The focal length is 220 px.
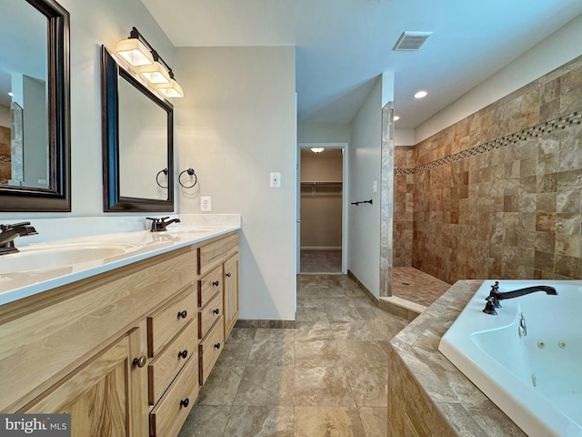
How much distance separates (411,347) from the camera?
2.55 ft

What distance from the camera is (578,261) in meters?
1.51

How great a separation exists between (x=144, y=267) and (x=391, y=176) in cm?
219

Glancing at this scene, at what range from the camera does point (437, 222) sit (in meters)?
3.09

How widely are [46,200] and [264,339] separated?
1.55 m

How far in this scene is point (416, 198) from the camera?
141 inches

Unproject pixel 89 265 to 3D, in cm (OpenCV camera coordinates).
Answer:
(-48, 11, 52)

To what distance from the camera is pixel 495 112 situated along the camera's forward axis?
7.13 feet

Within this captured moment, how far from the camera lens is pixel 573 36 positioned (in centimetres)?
155

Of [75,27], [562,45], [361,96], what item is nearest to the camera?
[75,27]

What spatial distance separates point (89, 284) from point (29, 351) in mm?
150

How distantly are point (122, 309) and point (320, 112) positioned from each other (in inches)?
123

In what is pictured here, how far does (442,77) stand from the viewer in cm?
227

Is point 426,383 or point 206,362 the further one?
point 206,362

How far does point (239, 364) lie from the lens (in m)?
1.46

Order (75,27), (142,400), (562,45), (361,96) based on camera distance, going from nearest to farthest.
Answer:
1. (142,400)
2. (75,27)
3. (562,45)
4. (361,96)

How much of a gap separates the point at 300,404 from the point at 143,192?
1.59 metres

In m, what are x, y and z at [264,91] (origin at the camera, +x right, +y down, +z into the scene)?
(-0.23, -1.07, 1.86)

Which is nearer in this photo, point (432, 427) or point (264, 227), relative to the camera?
point (432, 427)

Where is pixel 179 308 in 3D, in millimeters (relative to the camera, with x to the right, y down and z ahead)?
(-464, 373, 916)

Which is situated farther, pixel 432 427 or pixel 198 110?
pixel 198 110

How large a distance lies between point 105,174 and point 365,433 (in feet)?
6.02

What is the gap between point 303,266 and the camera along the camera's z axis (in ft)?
13.2
